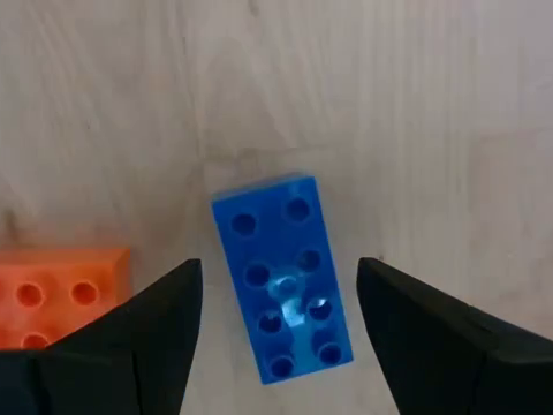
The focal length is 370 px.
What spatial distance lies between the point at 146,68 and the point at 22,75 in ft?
0.127

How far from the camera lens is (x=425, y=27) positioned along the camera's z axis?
5.05 inches

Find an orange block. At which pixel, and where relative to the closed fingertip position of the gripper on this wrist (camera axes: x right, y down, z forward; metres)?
(16, 293), offset (-0.075, 0.005, -0.010)

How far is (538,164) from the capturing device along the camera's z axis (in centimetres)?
14.5

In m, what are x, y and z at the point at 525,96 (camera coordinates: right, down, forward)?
(0.087, -0.039, 0.139)

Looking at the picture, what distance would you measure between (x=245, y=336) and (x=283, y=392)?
29 mm

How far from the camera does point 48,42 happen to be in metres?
0.109

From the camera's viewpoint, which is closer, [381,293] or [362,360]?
[381,293]

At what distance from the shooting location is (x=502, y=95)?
0.137m

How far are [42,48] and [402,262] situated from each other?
5.60 inches

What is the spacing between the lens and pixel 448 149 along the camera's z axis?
0.138 m

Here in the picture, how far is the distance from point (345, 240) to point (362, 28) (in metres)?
0.072

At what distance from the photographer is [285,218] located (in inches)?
4.44

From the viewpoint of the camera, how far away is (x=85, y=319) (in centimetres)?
10.4

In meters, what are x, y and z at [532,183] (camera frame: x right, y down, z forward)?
(0.094, -0.009, 0.146)

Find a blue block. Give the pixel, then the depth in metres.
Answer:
[286, 283], 0.116 metres

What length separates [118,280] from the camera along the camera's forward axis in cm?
10.8

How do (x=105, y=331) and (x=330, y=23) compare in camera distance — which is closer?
(x=105, y=331)

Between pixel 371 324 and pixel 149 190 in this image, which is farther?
pixel 149 190
